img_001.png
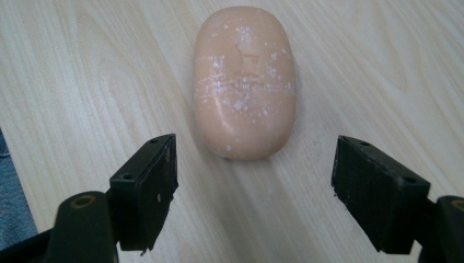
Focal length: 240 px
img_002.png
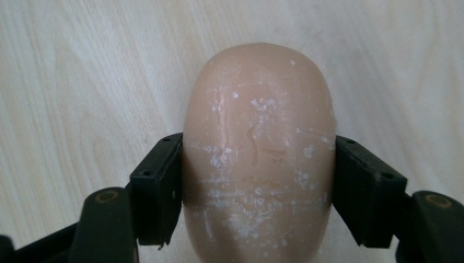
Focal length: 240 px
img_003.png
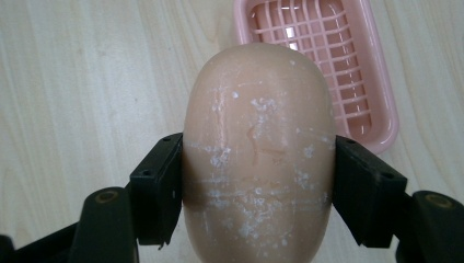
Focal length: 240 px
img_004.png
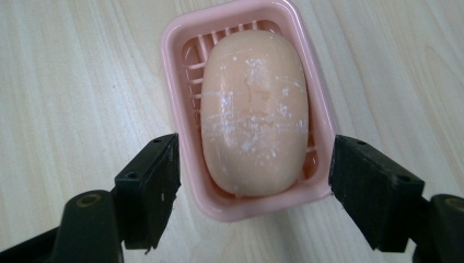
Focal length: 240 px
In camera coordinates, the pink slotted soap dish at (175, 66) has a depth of fourteen centimetres.
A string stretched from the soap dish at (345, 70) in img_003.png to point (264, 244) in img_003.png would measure thirteen centimetres.
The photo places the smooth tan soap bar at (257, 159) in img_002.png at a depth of seven centimetres.
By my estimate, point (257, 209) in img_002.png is seven centimetres from the camera.
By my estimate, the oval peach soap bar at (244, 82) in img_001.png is twelve centimetres from the camera.
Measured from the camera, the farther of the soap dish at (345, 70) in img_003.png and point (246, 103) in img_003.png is the soap dish at (345, 70) in img_003.png.
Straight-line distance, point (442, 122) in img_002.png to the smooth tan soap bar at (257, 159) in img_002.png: twelve centimetres.
